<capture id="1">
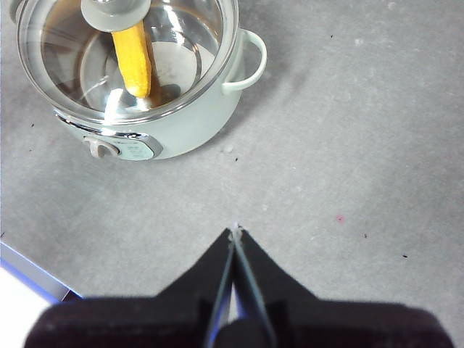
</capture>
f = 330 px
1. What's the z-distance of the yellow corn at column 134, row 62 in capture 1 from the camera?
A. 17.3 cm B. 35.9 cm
B
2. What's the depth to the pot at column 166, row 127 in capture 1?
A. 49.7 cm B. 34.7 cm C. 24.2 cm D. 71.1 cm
B
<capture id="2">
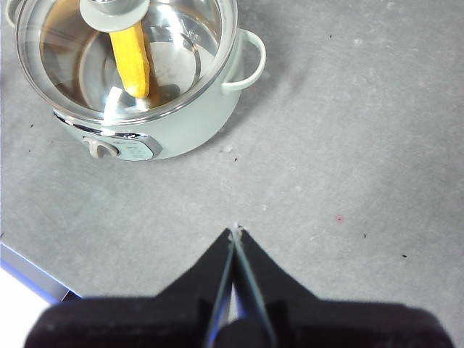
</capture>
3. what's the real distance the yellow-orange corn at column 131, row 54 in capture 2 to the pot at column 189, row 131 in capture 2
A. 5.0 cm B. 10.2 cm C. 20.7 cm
B
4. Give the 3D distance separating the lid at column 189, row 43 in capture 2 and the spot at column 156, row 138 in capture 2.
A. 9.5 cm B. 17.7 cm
B
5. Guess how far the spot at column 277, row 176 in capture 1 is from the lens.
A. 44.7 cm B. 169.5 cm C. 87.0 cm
A
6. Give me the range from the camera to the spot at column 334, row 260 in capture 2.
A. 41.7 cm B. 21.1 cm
A
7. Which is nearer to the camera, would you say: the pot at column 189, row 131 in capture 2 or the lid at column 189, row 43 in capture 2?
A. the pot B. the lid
A
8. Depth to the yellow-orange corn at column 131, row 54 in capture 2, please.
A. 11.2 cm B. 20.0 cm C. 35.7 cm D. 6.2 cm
C
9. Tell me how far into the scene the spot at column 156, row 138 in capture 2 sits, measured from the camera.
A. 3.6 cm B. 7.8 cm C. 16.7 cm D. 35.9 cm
D
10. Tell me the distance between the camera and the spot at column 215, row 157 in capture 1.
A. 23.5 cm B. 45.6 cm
B
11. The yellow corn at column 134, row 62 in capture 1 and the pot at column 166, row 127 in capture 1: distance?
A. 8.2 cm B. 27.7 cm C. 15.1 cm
A
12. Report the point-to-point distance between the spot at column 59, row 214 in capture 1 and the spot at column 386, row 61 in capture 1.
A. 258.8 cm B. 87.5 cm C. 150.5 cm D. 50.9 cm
D
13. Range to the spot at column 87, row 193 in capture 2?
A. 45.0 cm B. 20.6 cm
A
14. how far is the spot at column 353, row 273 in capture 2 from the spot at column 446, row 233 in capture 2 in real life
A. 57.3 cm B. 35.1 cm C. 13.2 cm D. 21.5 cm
C
